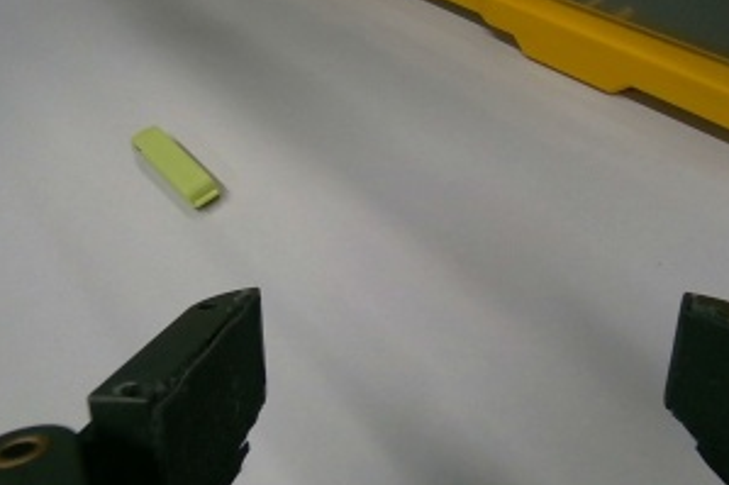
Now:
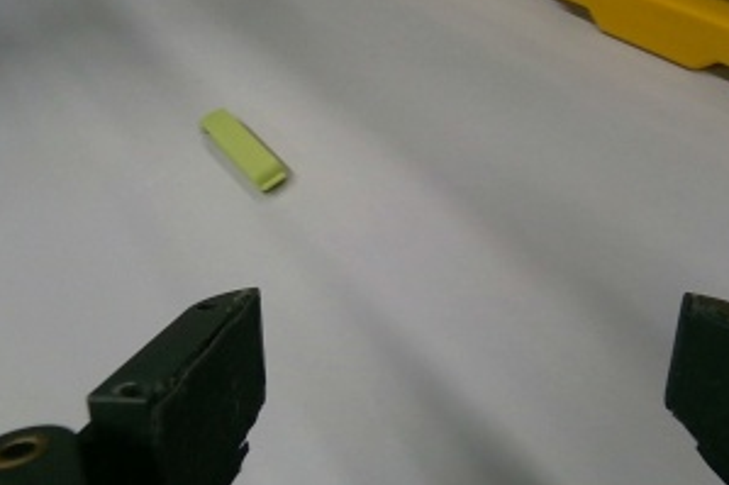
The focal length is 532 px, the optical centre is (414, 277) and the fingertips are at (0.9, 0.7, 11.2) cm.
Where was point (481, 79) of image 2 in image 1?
[414, 100]
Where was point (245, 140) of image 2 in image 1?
[178, 157]
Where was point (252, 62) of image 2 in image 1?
[187, 81]
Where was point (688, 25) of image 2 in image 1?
[603, 52]
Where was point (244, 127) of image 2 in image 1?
[177, 145]
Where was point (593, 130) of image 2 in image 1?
[519, 148]
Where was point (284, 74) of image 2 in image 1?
[219, 93]
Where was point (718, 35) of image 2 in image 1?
[629, 62]
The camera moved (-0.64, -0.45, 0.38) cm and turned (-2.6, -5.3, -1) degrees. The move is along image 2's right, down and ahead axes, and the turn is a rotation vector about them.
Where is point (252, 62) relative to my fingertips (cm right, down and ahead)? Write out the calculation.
In image 1: (187, 81)
Lens distortion: small
Corrected for the turn = (187, 81) rotated by (2.6, 5.3, 1) degrees = (243, 57)
Parallax in x = 243 − 252 = -9 px, too small to triangulate
Depth by eye ≈ 28.3 cm
Right of the camera = (x − centre x) × depth ÷ focal length = (252 − 414) × 28.3 ÷ 532 = -8.6 cm
Down from the camera = (y − centre y) × depth ÷ focal length = (62 − 277) × 28.3 ÷ 532 = -11.4 cm
Offset = (right, down, depth) − fingertips = (-8.6, -11.4, 28.3) − (0.9, 0.7, 11.2) = (-9.5, -12.1, 17.1) cm
Between the fingers? no
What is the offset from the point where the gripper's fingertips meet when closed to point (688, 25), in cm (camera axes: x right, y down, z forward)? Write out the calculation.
In image 1: (603, 52)
Lens distortion: small, but the shift is too small to rely on once the turn is undone
Depth by eye ≈ 21.3 cm
Right of the camera ≈ 11.1 cm
Down from the camera ≈ -10.2 cm
Offset = (right, down, depth) − fingertips = (11.1, -10.2, 21.3) − (0.9, 0.7, 11.2) = (10.2, -10.9, 10.1) cm
Between the fingers? no
